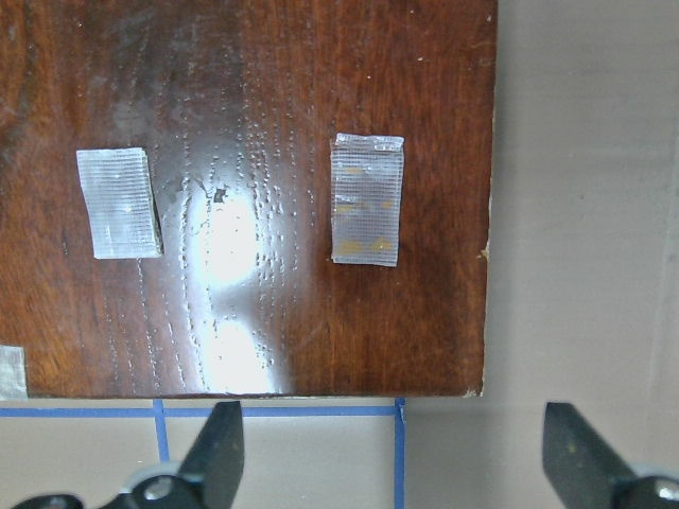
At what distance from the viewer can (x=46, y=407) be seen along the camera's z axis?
49.0 centimetres

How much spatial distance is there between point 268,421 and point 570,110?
399 mm

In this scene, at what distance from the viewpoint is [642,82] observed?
1.345ft

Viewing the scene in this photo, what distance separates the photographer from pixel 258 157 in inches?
9.16

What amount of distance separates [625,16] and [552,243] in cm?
19.5

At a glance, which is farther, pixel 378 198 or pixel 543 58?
pixel 543 58

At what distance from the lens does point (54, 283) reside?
0.25 meters

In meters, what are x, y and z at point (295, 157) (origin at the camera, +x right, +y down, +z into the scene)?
(-0.023, -0.045, 0.232)

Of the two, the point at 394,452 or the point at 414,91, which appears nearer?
the point at 414,91

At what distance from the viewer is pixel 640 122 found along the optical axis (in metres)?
0.42

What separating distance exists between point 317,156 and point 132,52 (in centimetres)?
9.7

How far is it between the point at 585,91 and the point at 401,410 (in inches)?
13.08

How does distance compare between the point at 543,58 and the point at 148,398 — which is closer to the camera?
the point at 148,398

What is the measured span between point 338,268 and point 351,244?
14mm

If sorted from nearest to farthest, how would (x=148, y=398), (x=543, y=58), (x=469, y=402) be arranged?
1. (x=148, y=398)
2. (x=543, y=58)
3. (x=469, y=402)

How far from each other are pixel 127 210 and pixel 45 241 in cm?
4.7

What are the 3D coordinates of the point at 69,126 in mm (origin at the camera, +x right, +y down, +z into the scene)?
(-130, -60, 231)

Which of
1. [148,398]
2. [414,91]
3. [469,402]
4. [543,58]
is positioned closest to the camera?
[414,91]

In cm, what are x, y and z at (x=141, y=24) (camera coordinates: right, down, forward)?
(-9.2, -10.4, 22.2)

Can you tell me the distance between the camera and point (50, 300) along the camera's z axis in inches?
9.78

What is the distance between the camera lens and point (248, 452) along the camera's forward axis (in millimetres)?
494

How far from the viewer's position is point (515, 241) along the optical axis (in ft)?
1.46

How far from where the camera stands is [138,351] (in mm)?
253
